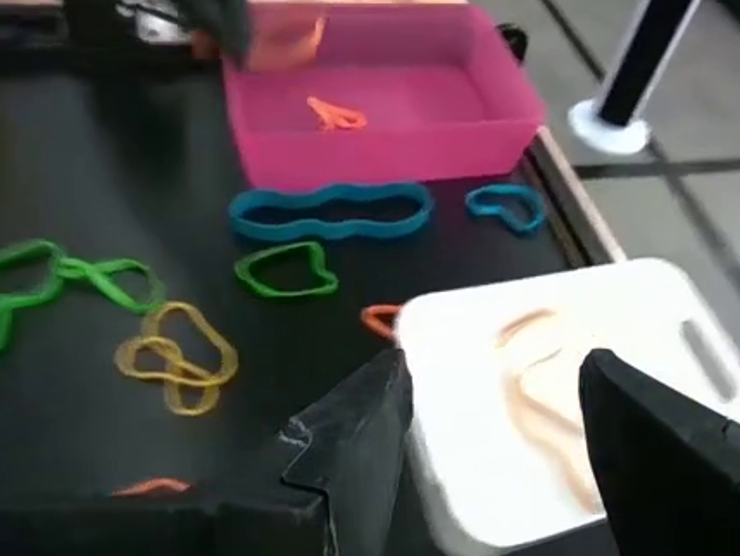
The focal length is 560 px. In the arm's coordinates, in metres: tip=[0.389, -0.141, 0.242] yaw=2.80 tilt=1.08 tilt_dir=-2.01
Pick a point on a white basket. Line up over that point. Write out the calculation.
White basket: at (566, 399)
Spot straight below the gripper: below the image
Error right in the image ≈ 0.110 m
Error up in the image ≈ 0.130 m
Image right, in the arm's axes = (cos(yaw), sin(yaw)) = (cos(2.80), sin(2.80)) = (-0.942, 0.335)
Image up, in the arm's axes = (-sin(yaw), cos(yaw)) = (-0.335, -0.942)
Move = error right * image right + error up * image up = 0.110 * (-0.942, 0.335) + 0.130 * (-0.335, -0.942) = (-0.147, -0.086) m
New position = tip + move = (0.389, -0.141) + (-0.147, -0.086) = (0.242, -0.227) m
Distance to move = sqrt((-0.147)^2 + (-0.086)^2) = 0.170 m
Lined up already (within 0.02 m)? 0.170 >= 0.02, so no
